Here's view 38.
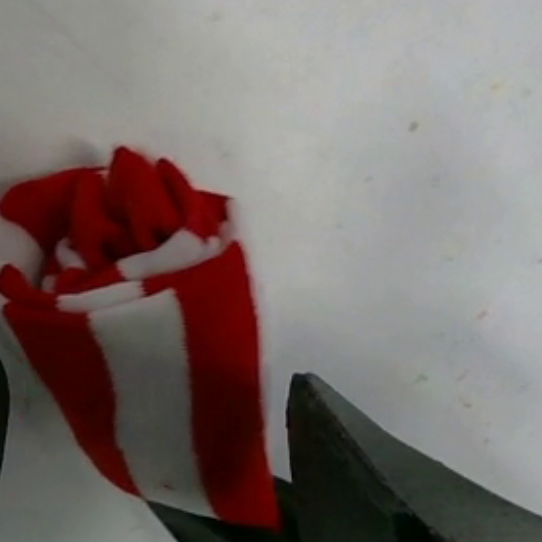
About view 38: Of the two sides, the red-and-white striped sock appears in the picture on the left.
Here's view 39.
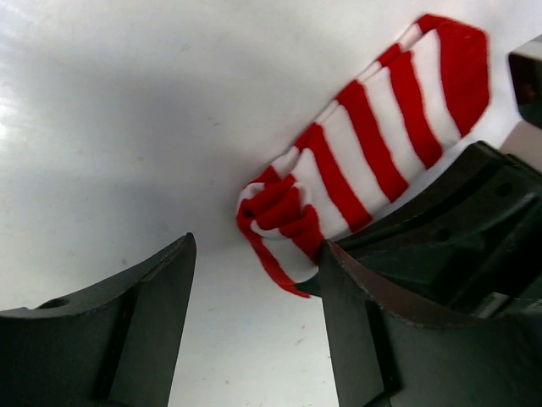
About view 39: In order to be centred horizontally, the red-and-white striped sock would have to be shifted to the left.
